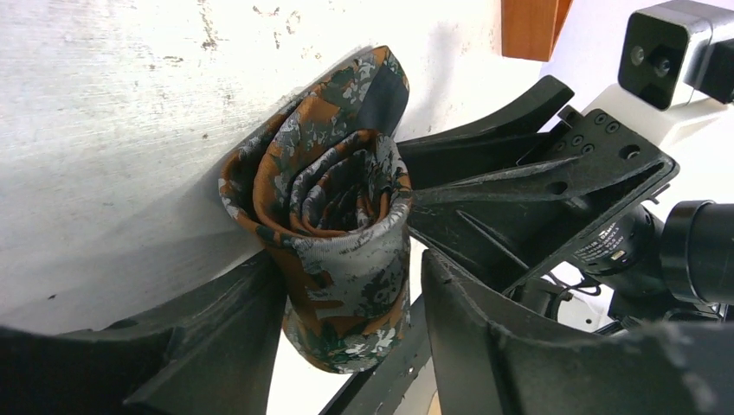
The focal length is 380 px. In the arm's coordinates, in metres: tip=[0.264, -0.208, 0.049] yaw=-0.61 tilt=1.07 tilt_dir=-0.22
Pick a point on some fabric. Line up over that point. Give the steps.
Fabric: pixel (314, 181)
Where the gripper would land: (352, 254)
Error right in the picture ≈ 0.008 m (measured in the arm's xy plane; from this camera angle, the point appears left of the landing spot)
Error up in the picture ≈ 0.022 m
Picture right, in the arm's axes = (cos(yaw), sin(yaw)) = (cos(-0.61), sin(-0.61)) = (0.820, -0.573)
Picture up, in the arm's axes = (-sin(yaw), cos(yaw)) = (0.573, 0.820)
Move = error right × picture right + error up × picture up = 0.008 × (0.820, -0.573) + 0.022 × (0.573, 0.820) = (0.019, 0.013) m
Target = tip + move = (0.264, -0.208) + (0.019, 0.013) = (0.283, -0.195) m
Length of the move = √(0.019² + 0.013²) = 0.023 m
Lined up before moving (within 0.02 m)? 0.023 ≥ 0.02, so no
